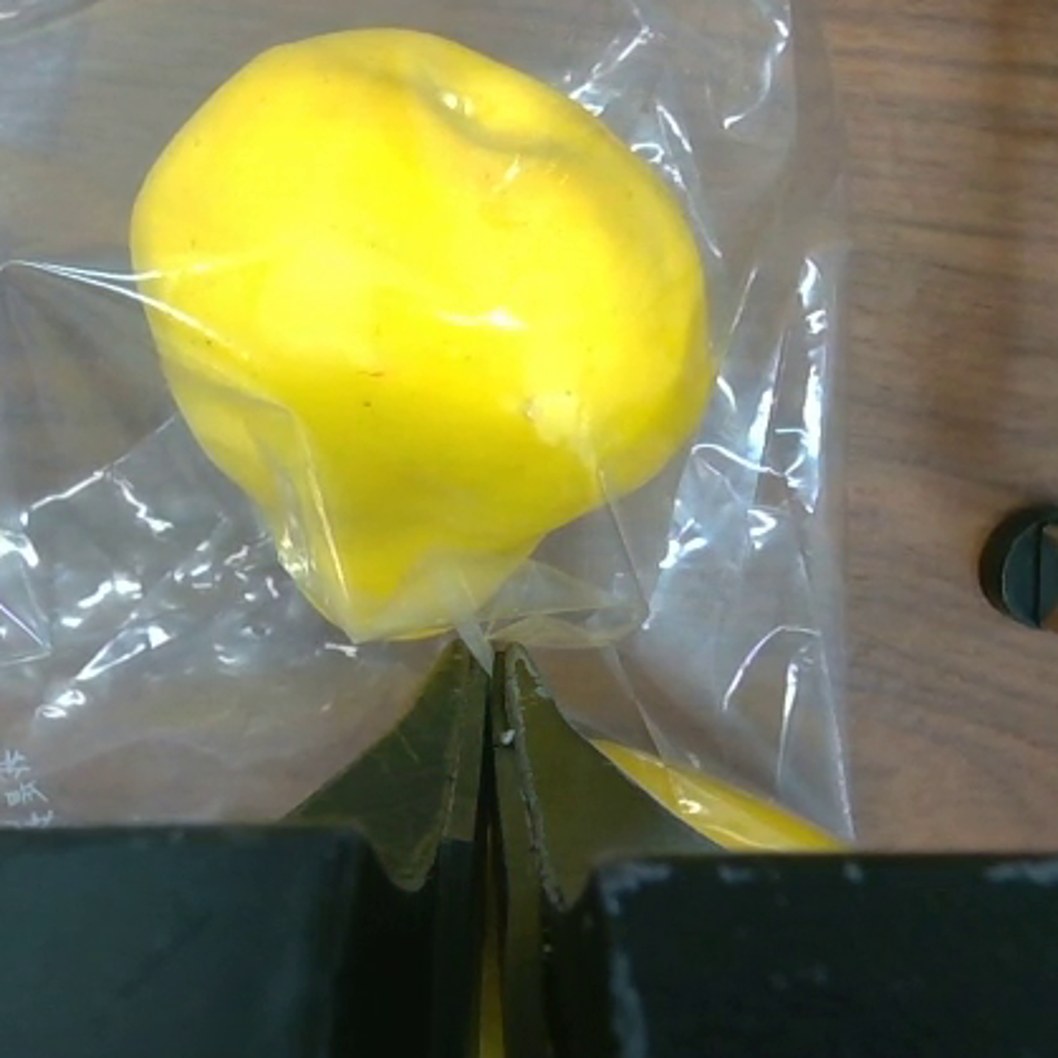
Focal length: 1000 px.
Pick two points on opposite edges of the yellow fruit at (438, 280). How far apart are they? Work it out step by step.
True size ≈ 7.2 cm
Opposite edges: (213, 459), (616, 139)
Size in the image = √((616 - 213)² + (459 - 139)²) = 515 px
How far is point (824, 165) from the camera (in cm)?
17.2
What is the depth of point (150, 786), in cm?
18.7
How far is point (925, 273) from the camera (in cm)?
17.7
